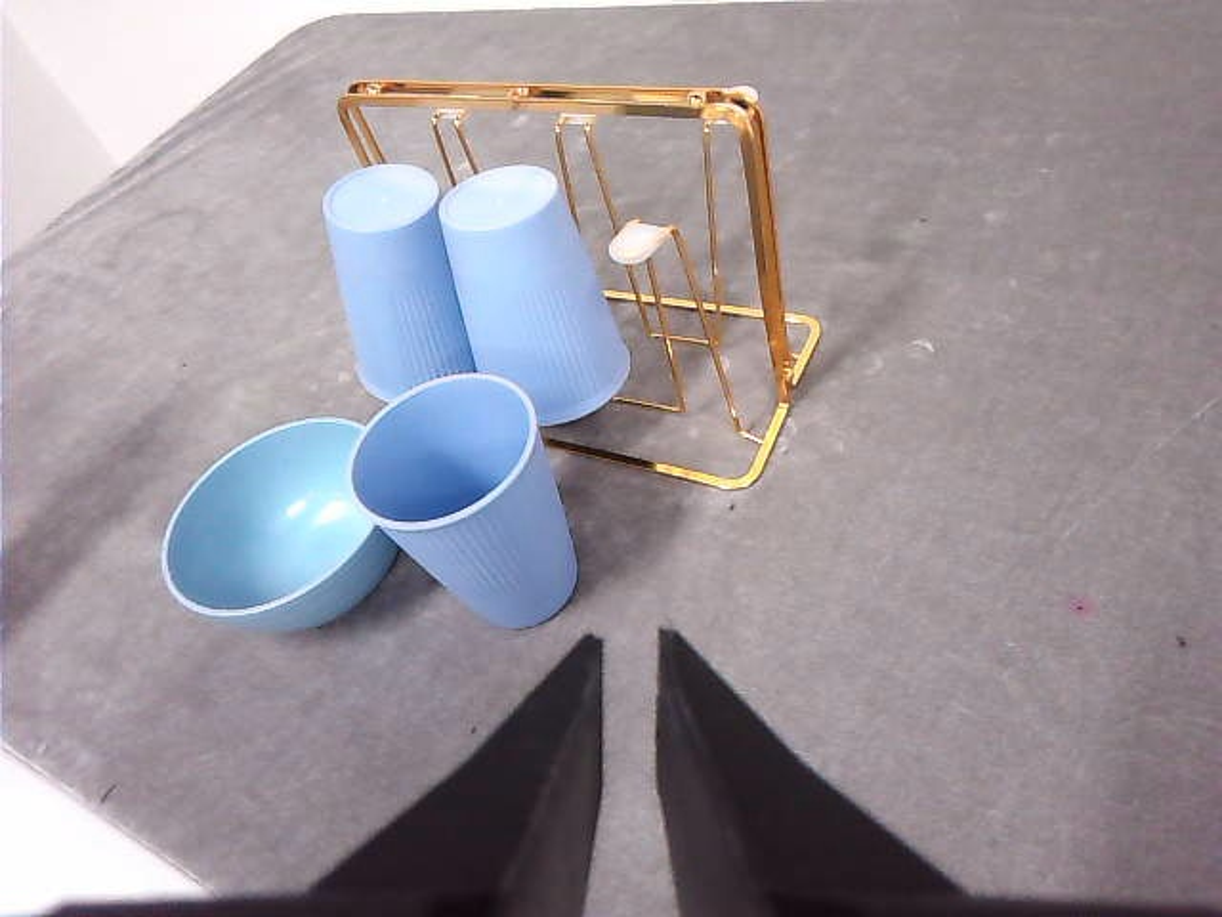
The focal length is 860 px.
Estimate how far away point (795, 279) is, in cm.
52.5
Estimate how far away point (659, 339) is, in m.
0.522
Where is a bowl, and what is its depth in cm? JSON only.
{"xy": [270, 549], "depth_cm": 46.7}
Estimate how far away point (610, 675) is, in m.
0.389
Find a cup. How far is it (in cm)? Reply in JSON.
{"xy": [451, 472], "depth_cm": 39.2}
